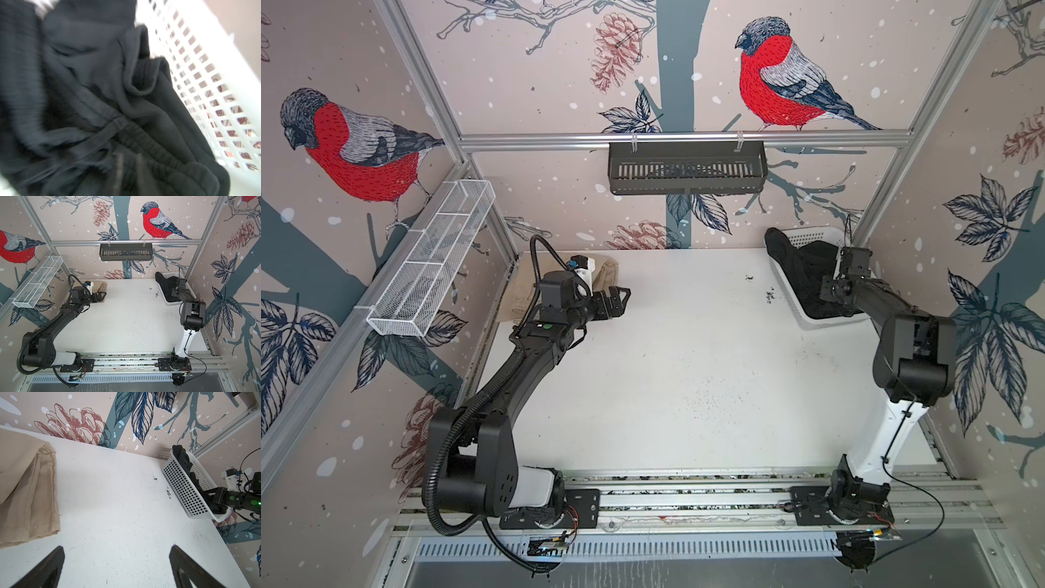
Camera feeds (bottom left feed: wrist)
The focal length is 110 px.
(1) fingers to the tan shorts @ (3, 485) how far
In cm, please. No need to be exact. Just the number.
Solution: 25
